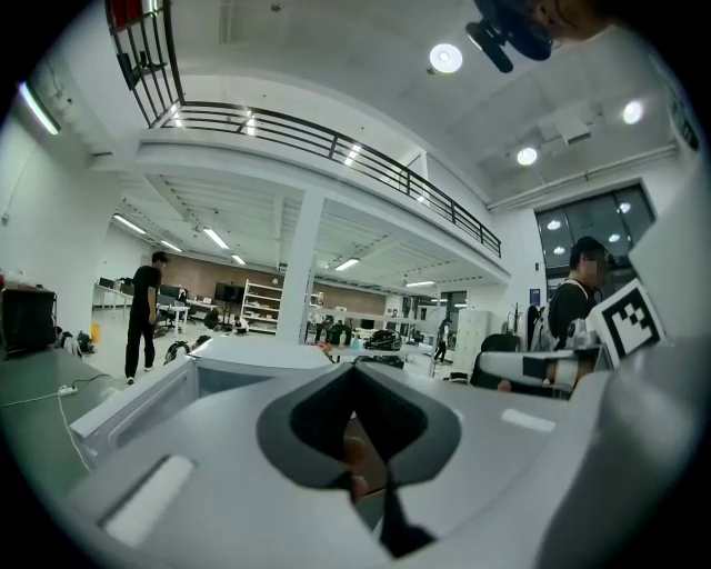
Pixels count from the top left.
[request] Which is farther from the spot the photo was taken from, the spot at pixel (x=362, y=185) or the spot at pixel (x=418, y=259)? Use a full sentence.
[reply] Seen from the camera, of the spot at pixel (x=362, y=185) and the spot at pixel (x=418, y=259) the further one is the spot at pixel (x=418, y=259).
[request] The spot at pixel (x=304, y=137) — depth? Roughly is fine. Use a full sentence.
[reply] Looking through the camera, the spot at pixel (x=304, y=137) is about 6 ft away.
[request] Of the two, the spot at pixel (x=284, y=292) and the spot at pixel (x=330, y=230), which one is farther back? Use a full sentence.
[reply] Of the spot at pixel (x=284, y=292) and the spot at pixel (x=330, y=230), the one sitting further away is the spot at pixel (x=330, y=230).
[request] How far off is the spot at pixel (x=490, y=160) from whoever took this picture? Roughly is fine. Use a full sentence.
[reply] The range from the camera to the spot at pixel (x=490, y=160) is 10 ft.
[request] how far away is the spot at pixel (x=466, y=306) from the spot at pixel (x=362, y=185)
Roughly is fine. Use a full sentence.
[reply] The estimated distance from the spot at pixel (x=466, y=306) to the spot at pixel (x=362, y=185) is 17 ft.
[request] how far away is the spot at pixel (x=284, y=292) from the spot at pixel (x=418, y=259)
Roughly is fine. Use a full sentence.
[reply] The Euclidean distance from the spot at pixel (x=418, y=259) to the spot at pixel (x=284, y=292) measures 10 ft.
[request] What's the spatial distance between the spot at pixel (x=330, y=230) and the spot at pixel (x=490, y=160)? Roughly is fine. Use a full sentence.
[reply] The estimated distance from the spot at pixel (x=490, y=160) to the spot at pixel (x=330, y=230) is 16 ft.
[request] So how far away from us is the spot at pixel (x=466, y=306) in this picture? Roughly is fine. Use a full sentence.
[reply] The spot at pixel (x=466, y=306) sits 16 ft from the camera.
